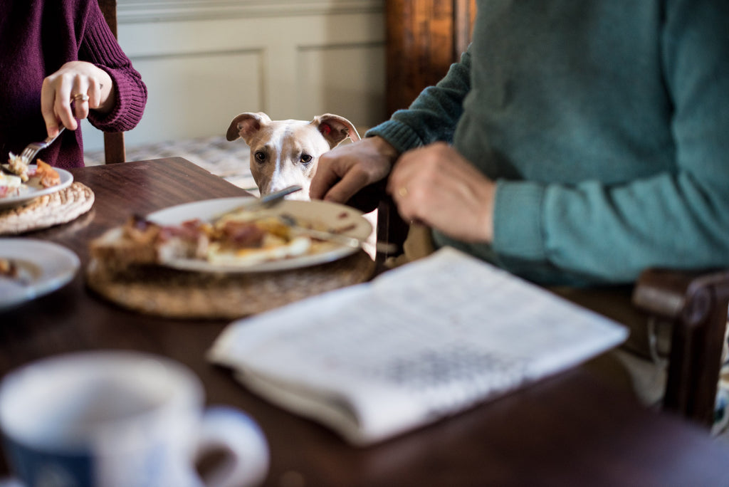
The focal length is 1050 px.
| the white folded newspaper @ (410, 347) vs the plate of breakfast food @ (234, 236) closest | The white folded newspaper |
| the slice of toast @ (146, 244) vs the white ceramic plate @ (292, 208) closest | The slice of toast |
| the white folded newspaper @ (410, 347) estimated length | 36.5 centimetres |
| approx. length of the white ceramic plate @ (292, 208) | 27.9 centimetres |
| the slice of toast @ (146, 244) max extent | 13.0 centimetres |
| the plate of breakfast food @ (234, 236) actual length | 31.5 centimetres |
